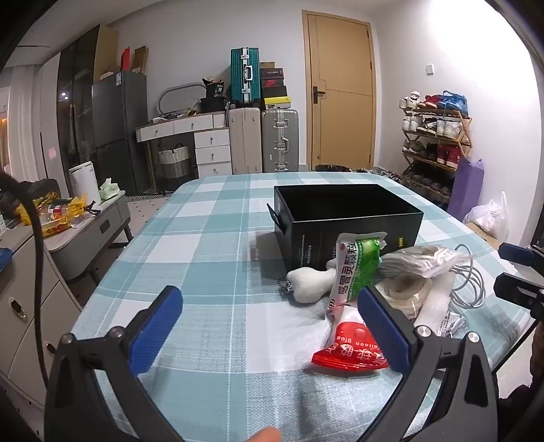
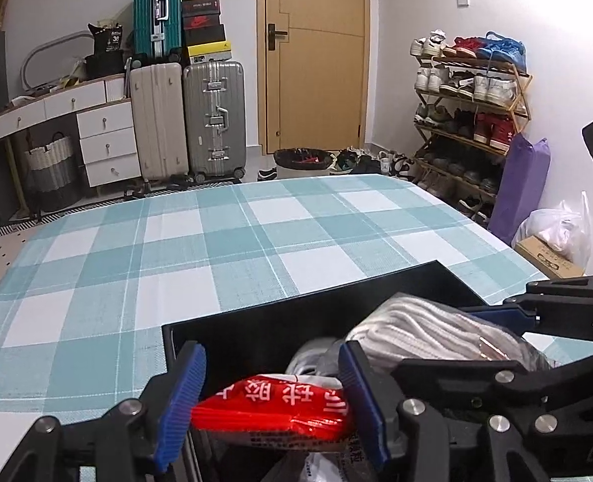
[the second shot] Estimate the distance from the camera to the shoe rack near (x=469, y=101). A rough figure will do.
roughly 1.23 meters
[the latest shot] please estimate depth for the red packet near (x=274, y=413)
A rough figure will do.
roughly 0.09 meters
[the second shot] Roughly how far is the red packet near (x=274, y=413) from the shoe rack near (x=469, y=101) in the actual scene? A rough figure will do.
roughly 1.63 meters
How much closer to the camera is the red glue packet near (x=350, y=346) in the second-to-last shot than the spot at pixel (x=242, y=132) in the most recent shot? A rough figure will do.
1.61 meters
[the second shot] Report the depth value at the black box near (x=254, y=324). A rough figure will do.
roughly 0.15 meters
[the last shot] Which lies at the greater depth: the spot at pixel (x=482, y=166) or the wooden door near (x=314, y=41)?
the wooden door near (x=314, y=41)
